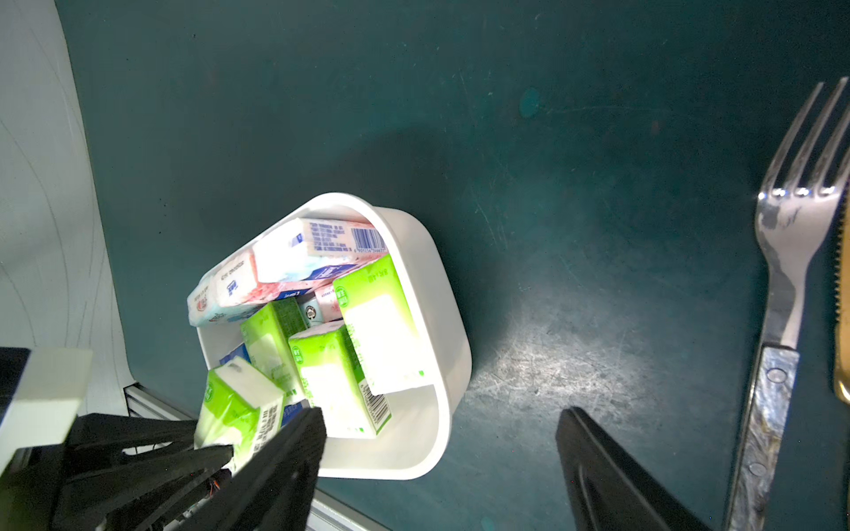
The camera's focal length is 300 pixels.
Increasing the gripper's distance from the light green packet at (235, 405) requires a lateral move to the right.
To reach the light green packet at (235, 405), the box at (441, 295) would have to move horizontally in the image, toward the left.
Toward the light green packet at (235, 405), the box at (441, 295) must move in the image in this vertical direction: down.
